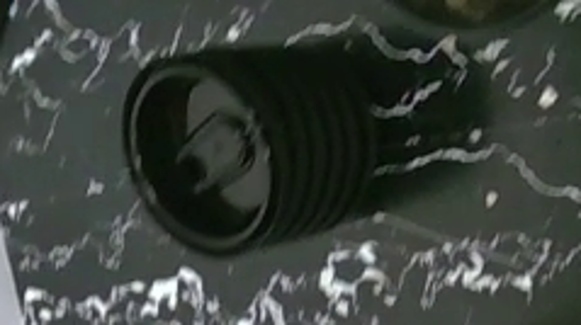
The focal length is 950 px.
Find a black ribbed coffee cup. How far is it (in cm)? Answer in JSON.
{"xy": [249, 141], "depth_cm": 40.1}
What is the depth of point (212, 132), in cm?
41.0
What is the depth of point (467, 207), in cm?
40.3
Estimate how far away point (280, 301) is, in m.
0.501
